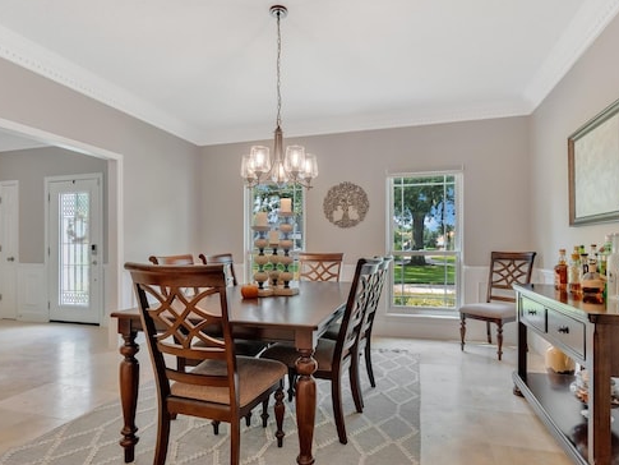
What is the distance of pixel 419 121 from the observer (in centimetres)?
448

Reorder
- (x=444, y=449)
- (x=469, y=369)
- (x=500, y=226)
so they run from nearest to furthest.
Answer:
(x=444, y=449), (x=469, y=369), (x=500, y=226)

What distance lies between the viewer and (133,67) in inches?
134

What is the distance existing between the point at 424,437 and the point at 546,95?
3.24m

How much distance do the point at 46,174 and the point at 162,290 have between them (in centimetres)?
510

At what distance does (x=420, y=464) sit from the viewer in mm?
1843

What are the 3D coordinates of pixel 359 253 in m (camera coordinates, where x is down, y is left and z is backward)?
(0.26, -0.60, -4.65)

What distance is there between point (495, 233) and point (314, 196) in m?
2.12

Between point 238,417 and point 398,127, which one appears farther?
point 398,127

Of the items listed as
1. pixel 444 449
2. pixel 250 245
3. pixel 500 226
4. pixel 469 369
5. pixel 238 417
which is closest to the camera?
pixel 238 417

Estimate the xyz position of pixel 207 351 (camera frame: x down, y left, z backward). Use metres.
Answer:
(0.48, 0.41, -1.53)

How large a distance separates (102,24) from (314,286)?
2395mm

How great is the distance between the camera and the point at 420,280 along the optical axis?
4.56 meters

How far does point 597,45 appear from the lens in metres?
2.62

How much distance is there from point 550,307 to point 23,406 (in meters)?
3.27

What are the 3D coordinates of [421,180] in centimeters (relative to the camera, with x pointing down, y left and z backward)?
(-60, -131, -454)

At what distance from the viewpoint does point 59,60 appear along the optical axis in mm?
3242

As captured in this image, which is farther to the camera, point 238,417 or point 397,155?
point 397,155

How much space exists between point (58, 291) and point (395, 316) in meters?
4.58

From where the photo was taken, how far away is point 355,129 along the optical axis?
470cm

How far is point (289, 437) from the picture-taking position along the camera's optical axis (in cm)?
210

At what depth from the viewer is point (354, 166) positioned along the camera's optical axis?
4.70m

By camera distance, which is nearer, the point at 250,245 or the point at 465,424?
the point at 465,424
